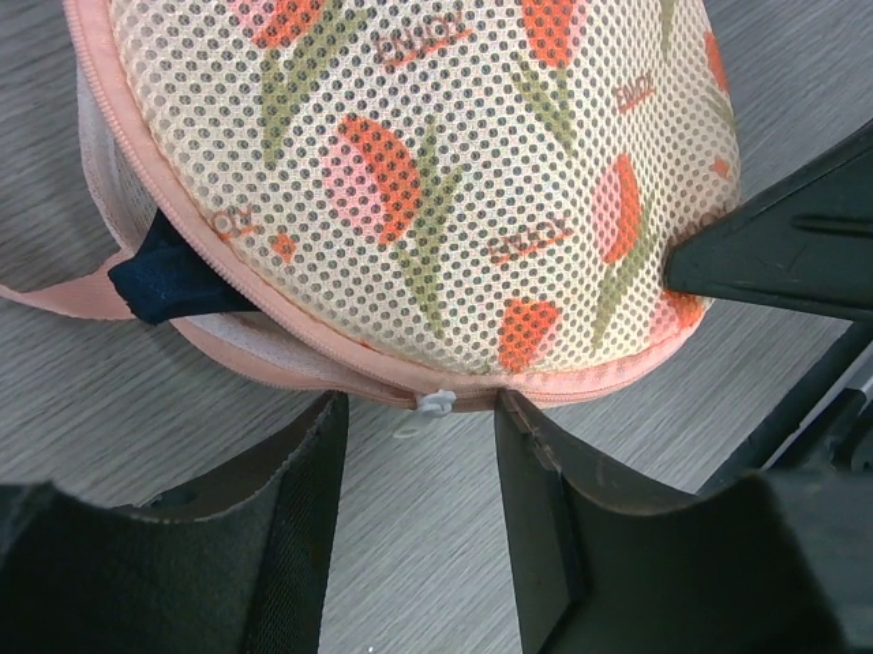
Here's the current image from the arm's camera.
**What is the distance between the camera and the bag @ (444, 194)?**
12.9 cm

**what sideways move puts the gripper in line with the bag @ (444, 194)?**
right by 0.5 cm

